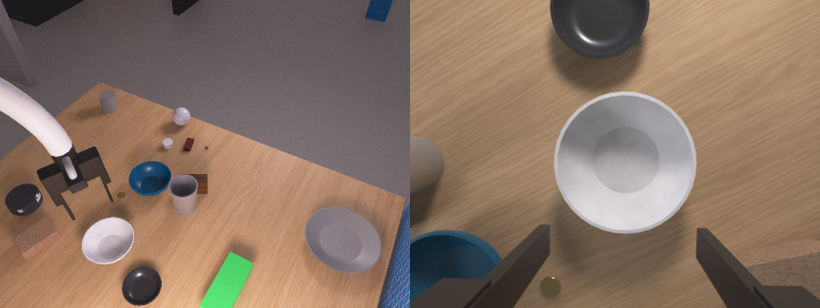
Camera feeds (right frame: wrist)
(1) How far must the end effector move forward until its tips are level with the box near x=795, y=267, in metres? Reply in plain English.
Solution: The along-axis distance from the fingertips to the box near x=795, y=267 works out to 0.095 m.
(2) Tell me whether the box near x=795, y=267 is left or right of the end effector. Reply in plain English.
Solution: In this image, the box near x=795, y=267 sits on the gripper's right.
